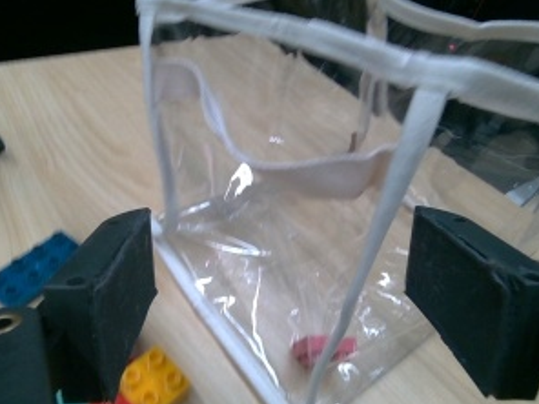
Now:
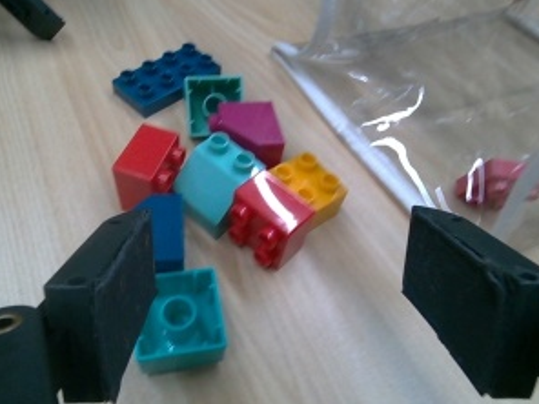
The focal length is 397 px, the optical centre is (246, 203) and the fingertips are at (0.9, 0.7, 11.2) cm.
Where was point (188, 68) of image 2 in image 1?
[56, 260]
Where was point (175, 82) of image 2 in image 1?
[43, 277]
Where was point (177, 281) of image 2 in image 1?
out of view
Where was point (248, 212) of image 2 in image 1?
out of view
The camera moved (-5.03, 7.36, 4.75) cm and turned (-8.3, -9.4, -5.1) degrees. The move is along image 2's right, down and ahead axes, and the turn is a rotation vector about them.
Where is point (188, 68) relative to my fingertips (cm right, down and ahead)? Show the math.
Same point in image 1: (56, 260)
Lens distortion: small
Without the rotation = (56, 260) rotated by (8.3, 9.4, 5.1) degrees = (130, 187)
Disparity in y = 187 − 68 = 119 px
Pixels from centre = 187 − 203 = -16 px
Depth = (focal length × move down − pixels from centre × move ahead) ÷ disparity = (397 × 7.36 − (-16) × 4.75) ÷ 119 = (2921.92 − (-76)) ÷ 119 = 2997.92 ÷ 119 = 25.2 cm
Right of the camera = (x − centre x) × depth ÷ focal length = (188 − 246) × 25.2 ÷ 397 = -3.7 cm
Down from the camera = (y − centre y) × depth ÷ focal length = (68 − 203) × 25.2 ÷ 397 = -8.6 cm
From the fingertips = (right, down, depth) − fingertips = (-3.7, -8.6, 25.2) − (0.9, 0.7, 11.2) = (-4.6, -9.3, 14.0) cm
Between the fingers? no
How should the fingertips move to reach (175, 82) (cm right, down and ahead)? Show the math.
Same point in image 1: (43, 277)
Lens distortion: small
Without the rotation = (43, 277) rotated by (8.3, 9.4, 5.1) degrees = (119, 202)
Disparity in y = 202 − 82 = 120 px
Pixels from centre = 202 − 203 = -1 px
Depth = (focal length × move down − pixels from centre × move ahead) ÷ disparity = (397 × 7.36 − (-1) × 4.75) ÷ 120 = (2921.92 − (-4.75)) ÷ 120 = 2926.67 ÷ 120 = 24.4 cm
Right of the camera = (x − centre x) × depth ÷ focal length = (175 − 246) × 24.4 ÷ 397 = -4.4 cm
Down from the camera = (y − centre y) × depth ÷ focal length = (82 − 203) × 24.4 ÷ 397 = -7.4 cm
From the fingertips = (right, down, depth) − fingertips = (-4.4, -7.4, 24.4) − (0.9, 0.7, 11.2) = (-5.3, -8.1, 13.2) cm
Between the fingers? no
